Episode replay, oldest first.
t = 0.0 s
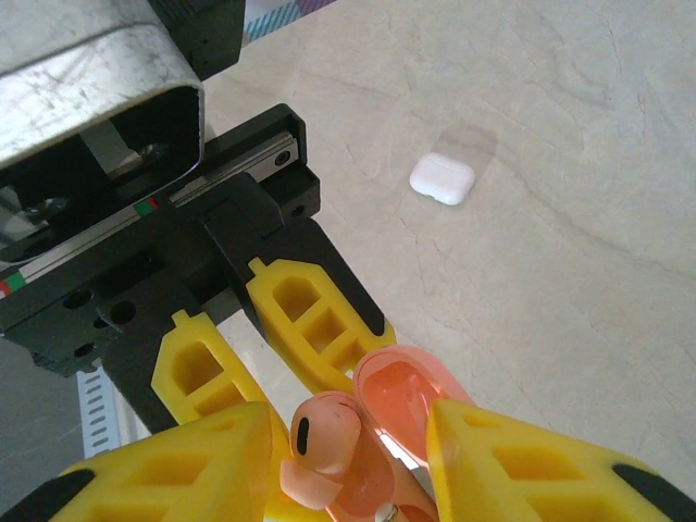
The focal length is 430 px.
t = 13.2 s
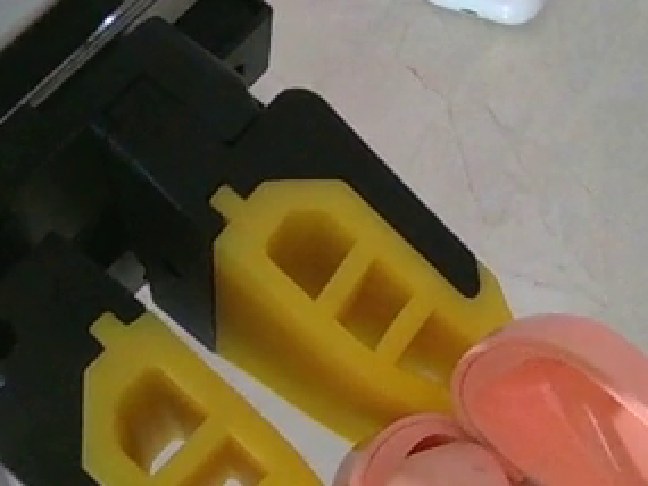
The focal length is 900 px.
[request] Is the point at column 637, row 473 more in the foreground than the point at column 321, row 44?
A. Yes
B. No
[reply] A
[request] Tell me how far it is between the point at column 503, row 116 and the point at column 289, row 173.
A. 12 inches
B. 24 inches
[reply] A
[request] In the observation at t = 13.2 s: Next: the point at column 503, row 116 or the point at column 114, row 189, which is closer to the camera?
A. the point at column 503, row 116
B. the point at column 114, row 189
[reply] B
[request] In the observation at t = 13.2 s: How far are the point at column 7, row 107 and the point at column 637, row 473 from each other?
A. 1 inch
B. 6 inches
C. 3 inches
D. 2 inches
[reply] C
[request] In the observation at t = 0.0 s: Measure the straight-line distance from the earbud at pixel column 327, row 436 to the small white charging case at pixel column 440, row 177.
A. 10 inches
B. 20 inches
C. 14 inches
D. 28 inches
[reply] C
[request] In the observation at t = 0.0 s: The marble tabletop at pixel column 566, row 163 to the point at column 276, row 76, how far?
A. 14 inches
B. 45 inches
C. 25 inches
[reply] A
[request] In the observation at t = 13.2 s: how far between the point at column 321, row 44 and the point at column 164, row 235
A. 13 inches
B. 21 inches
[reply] A
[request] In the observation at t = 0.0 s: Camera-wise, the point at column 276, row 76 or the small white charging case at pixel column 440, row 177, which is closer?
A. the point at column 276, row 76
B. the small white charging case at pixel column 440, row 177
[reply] B
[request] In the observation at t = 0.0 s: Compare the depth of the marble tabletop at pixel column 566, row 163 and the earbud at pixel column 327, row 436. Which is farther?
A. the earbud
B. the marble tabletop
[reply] B
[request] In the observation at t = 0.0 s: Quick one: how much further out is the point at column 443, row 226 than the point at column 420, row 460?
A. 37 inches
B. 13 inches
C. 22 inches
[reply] B
